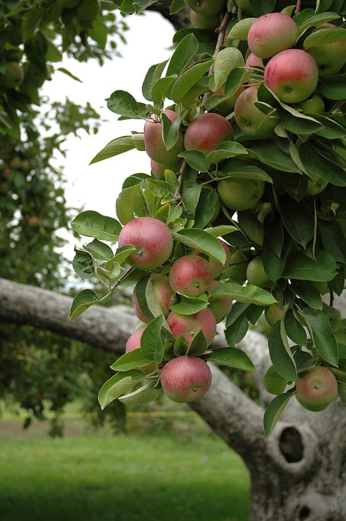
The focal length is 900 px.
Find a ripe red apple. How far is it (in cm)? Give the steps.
Location: (158, 142)
Endpoints: (154, 114), (167, 164)
Size in the image = √((167 - 154)² + (164 - 114)²) = 52 px
Actual size ≈ 7.3 cm
Depth = focal length × actual size / size in the image = 900 × 7.3 / 52 = 126.3 cm
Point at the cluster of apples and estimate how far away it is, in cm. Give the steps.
Location: (166, 294)
Endpoints: (159, 219), (195, 398)
Size in the image = √((195 - 159)² + (398 - 219)²) = 183 px
Actual size ≈ 23.2 cm
Depth = focal length × actual size / size in the image = 900 × 23.2 / 183 = 114.1 cm
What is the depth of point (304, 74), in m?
1.16
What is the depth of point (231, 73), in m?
1.20
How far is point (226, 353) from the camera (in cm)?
119.2
